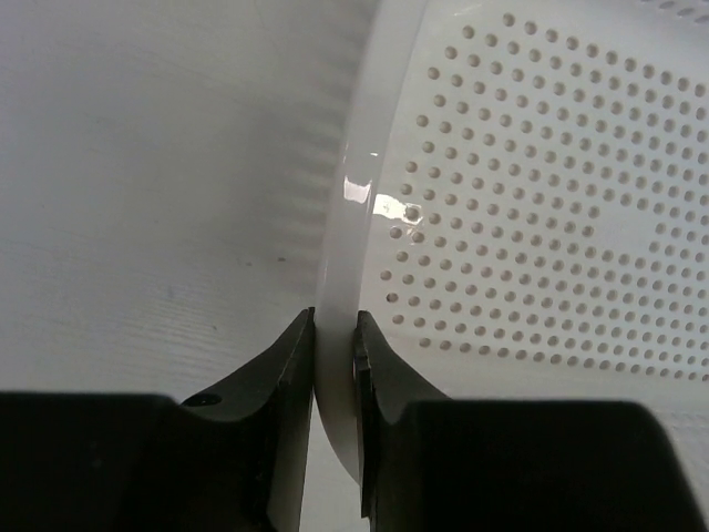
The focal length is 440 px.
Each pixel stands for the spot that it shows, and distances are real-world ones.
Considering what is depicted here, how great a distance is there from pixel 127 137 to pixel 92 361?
0.332 feet

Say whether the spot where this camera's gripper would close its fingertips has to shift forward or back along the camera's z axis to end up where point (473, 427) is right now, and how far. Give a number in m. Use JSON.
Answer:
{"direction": "back", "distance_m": 0.116}

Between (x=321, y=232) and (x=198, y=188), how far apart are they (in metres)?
0.058

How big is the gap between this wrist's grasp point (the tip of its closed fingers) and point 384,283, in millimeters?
62

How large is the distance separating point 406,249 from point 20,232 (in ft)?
0.540

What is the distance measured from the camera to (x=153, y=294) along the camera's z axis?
19.5 centimetres

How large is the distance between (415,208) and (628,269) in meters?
0.125

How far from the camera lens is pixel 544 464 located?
3.1 cm

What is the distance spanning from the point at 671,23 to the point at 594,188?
8.1cm

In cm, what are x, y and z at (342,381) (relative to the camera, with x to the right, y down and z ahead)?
(-0.4, 3.3, 13.3)

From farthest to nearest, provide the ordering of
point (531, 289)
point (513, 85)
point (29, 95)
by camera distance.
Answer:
point (531, 289), point (513, 85), point (29, 95)

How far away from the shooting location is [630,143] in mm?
212

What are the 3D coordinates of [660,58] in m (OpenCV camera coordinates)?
(0.146, -0.102, 0.204)

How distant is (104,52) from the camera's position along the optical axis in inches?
6.67

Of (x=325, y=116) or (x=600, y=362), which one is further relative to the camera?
(x=600, y=362)

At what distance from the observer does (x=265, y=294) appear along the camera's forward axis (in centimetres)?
20.7

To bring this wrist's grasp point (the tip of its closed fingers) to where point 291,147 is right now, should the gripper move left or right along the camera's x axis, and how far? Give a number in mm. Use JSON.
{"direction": "left", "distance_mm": 22}

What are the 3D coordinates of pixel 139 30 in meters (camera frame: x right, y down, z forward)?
(-0.086, -0.096, 0.170)

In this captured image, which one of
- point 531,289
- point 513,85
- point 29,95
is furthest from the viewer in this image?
point 531,289

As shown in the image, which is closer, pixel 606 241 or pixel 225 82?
pixel 225 82

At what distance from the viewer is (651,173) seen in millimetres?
217

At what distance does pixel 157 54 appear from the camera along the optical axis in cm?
17.4

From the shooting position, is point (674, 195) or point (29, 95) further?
point (674, 195)

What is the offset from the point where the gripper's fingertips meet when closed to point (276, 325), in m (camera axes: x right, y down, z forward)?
(-0.032, 0.009, 0.062)

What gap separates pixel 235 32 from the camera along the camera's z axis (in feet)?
0.584

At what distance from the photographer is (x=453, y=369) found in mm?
225

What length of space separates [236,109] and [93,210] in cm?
7.4
